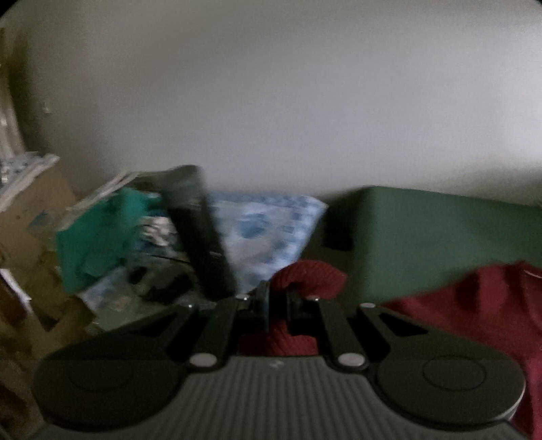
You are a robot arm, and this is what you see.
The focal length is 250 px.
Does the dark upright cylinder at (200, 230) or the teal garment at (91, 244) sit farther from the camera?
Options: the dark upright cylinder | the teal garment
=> the teal garment
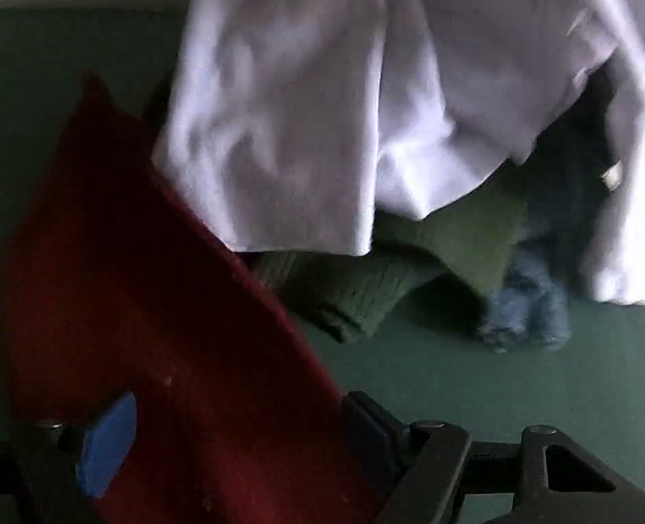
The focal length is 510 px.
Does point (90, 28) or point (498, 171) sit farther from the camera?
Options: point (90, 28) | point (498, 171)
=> point (90, 28)
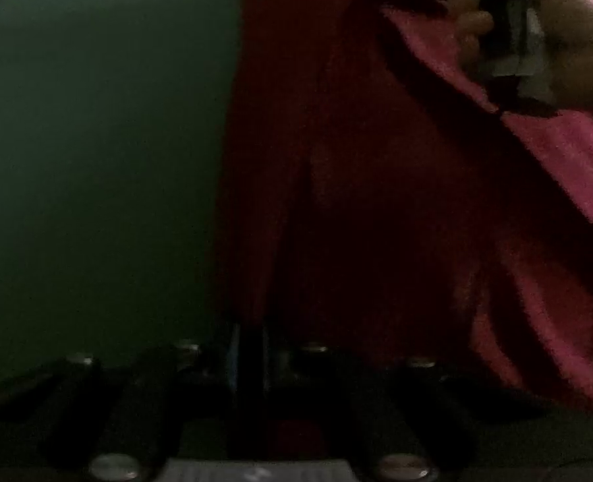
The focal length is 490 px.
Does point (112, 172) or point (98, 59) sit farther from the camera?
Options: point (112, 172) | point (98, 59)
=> point (98, 59)
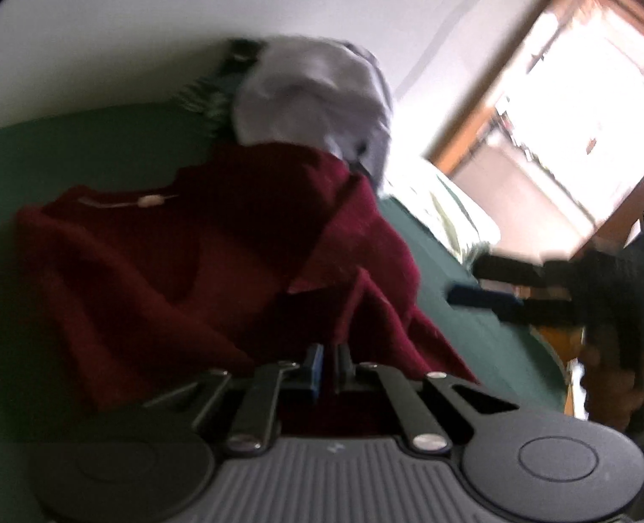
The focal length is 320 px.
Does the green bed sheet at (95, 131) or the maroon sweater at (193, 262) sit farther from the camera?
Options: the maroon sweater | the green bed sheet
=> the green bed sheet
